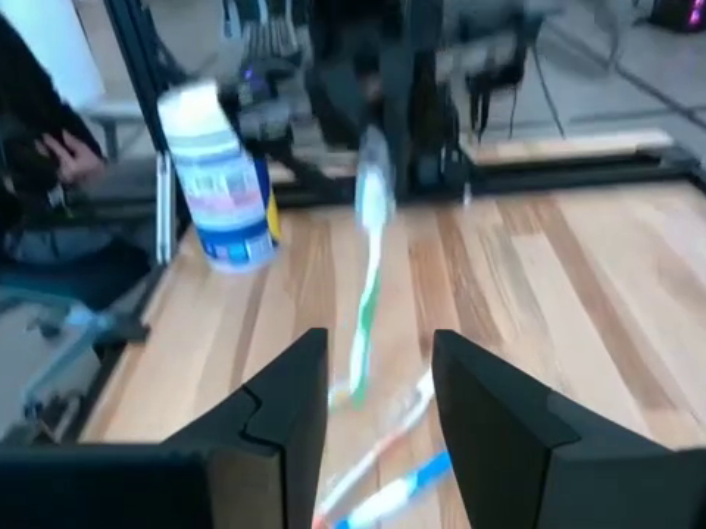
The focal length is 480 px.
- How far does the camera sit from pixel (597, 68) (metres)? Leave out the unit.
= 3.964
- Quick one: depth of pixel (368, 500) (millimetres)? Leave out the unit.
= 360
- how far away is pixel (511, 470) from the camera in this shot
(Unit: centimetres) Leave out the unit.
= 6.9
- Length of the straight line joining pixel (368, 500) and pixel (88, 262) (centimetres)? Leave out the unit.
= 117.7
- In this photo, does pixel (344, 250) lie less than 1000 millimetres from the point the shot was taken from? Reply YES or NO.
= YES
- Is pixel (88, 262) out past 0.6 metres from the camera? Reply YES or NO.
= YES
